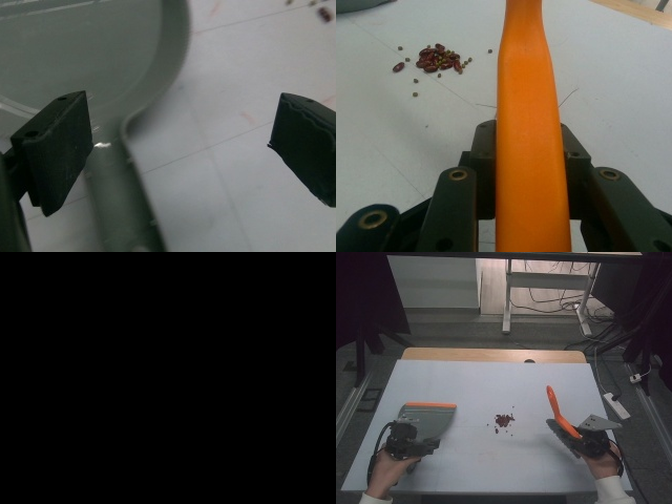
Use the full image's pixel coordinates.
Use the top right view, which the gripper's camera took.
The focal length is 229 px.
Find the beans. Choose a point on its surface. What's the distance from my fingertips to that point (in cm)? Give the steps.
Where the fingertips would meet: pixel (517, 139), depth ≈ 11.2 cm
Beans: pixel (437, 59), depth ≈ 27.0 cm
Ahead = object depth − fingertip depth = 27.0 − 11.2 = 15.8 cm
Right of the fingertips ≈ -8.2 cm
Down from the fingertips ≈ -8.5 cm
Total distance = √(ahead² + right² + down²) = √(15.8² + (-8.2)² + (-8.5)²) = 19.7 cm
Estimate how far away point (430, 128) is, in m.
0.216
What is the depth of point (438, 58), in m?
0.271
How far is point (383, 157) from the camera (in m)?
0.197
